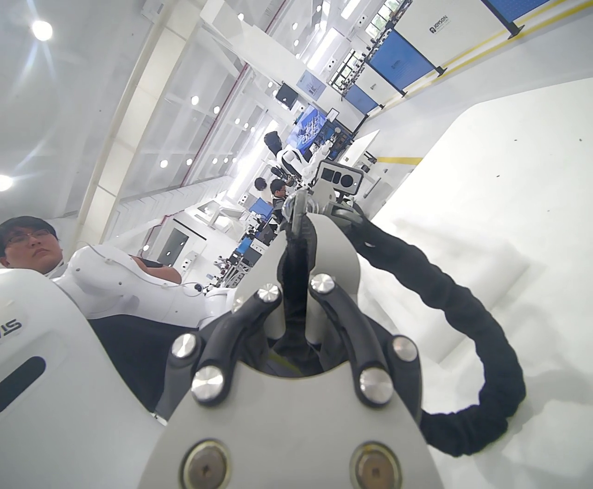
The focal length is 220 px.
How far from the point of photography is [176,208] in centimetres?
568.3

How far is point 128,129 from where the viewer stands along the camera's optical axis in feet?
12.559

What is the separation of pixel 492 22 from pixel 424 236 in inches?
142.24

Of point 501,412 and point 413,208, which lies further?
point 413,208

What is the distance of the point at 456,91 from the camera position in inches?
100.66

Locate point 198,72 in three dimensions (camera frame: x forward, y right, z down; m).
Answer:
(4.498, -2.078, -3.407)

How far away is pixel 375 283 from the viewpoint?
39.2cm

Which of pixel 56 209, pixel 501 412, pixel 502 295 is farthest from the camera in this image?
pixel 56 209

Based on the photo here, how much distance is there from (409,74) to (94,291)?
506.0 cm

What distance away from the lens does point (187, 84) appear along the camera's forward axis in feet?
14.567

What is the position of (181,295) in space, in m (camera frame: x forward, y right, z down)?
(0.467, -0.247, 0.129)

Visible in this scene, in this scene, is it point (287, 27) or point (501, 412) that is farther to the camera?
point (287, 27)

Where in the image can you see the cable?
[468, 323]

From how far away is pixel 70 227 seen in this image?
4055 millimetres

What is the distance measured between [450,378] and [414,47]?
4563 mm

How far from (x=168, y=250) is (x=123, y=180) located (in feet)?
7.284

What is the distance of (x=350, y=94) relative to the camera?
523.2cm

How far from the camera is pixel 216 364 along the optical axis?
0.201ft
